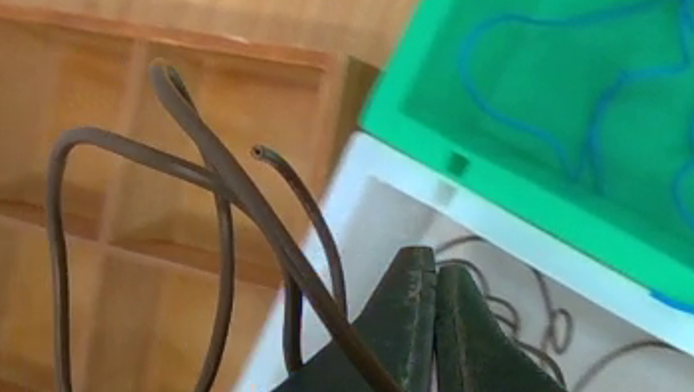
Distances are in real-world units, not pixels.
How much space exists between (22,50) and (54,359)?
5.56 inches

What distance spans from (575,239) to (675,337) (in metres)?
0.038

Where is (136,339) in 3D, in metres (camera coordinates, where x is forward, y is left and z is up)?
(0.376, 0.088, -0.060)

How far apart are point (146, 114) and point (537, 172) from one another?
15.9 centimetres

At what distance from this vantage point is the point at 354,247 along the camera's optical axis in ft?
0.925

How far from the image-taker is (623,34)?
1.008ft

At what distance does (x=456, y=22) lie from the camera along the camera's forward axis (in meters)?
0.267

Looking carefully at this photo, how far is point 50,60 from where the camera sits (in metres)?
0.407

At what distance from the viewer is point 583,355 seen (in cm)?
31.4

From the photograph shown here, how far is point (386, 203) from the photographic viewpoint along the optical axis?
0.912ft

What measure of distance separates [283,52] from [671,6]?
0.143 m

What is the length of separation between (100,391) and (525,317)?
0.574ft

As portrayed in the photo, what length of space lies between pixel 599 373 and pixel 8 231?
0.272 meters

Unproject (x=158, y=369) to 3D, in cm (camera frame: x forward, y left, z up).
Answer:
(38.8, 8.1, -7.5)

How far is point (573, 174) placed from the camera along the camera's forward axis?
0.311 m

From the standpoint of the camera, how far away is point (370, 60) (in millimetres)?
356

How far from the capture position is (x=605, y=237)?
0.236 m

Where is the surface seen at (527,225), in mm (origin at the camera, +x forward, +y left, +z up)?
(247, -53, -9)
